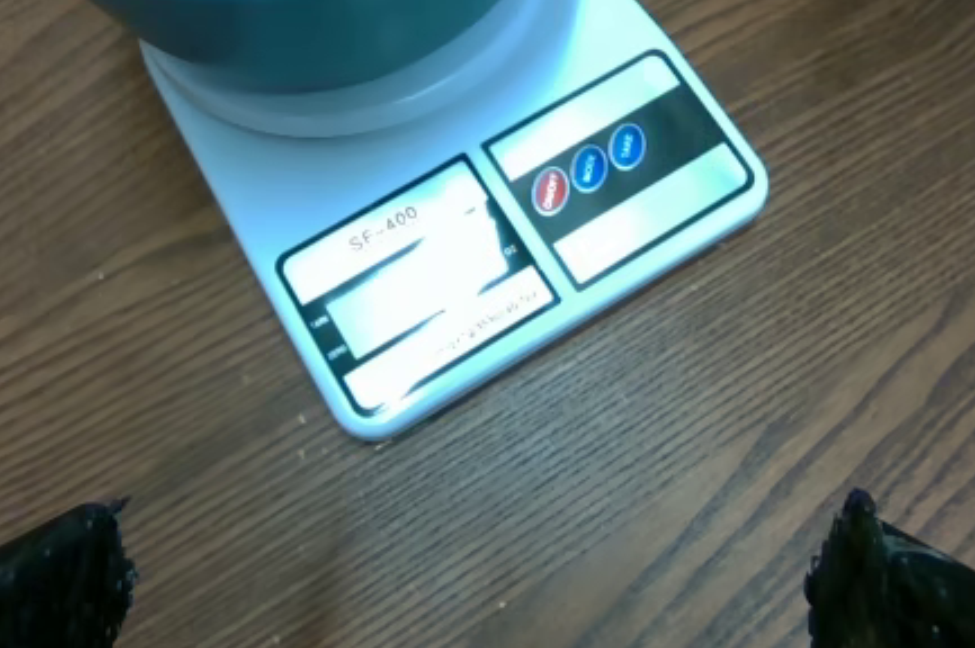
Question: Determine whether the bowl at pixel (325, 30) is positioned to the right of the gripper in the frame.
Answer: no

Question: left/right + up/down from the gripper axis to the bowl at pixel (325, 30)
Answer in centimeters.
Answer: left: 3.7 cm and up: 5.2 cm

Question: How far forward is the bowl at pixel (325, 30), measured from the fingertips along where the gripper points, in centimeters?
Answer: 11.0 cm

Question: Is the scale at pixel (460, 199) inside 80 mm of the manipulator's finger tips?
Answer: no

